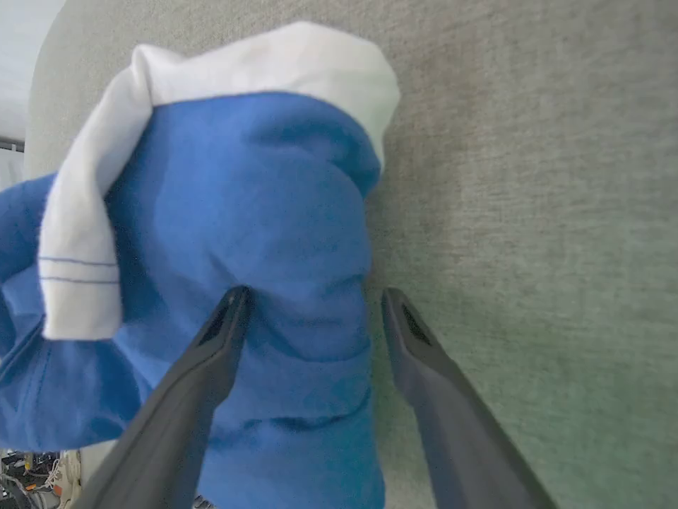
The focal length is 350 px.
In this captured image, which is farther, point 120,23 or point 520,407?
point 120,23

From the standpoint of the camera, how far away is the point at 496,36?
9.5 centimetres

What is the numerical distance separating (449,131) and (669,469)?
0.310 ft

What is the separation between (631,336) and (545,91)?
0.06m

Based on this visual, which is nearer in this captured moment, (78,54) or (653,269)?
(653,269)

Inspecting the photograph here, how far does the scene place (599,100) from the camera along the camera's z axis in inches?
3.16

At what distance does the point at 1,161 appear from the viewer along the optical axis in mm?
1136

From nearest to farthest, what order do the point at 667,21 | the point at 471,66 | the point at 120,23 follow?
the point at 667,21
the point at 471,66
the point at 120,23

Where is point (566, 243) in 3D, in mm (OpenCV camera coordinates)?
(53, -2, 83)

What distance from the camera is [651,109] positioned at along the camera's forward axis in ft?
0.24

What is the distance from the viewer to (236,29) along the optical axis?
0.16 metres

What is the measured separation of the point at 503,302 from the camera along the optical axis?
0.298ft

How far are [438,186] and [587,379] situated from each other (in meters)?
0.06

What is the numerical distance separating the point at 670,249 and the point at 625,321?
0.055 feet

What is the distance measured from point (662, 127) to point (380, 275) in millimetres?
73

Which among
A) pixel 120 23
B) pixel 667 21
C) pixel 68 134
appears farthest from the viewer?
pixel 68 134

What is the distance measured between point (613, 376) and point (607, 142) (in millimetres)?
52

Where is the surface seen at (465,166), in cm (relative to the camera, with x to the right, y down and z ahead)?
(3.4, -2.4, 9.7)

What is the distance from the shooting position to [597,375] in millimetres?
79

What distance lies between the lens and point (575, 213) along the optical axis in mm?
82

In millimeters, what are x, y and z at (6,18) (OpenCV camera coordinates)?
(-577, -413, 568)

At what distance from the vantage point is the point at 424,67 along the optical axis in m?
0.11

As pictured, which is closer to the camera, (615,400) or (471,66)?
(615,400)
